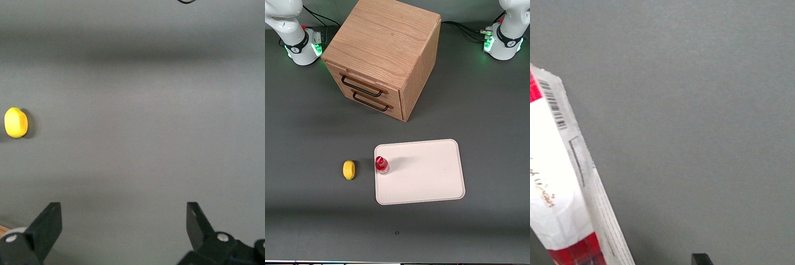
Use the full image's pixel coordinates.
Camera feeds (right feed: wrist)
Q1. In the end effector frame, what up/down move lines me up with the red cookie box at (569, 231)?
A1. up: 1.2 cm

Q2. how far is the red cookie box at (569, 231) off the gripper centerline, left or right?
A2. left: 1.3 cm

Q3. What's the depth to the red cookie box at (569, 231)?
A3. 16.4 cm

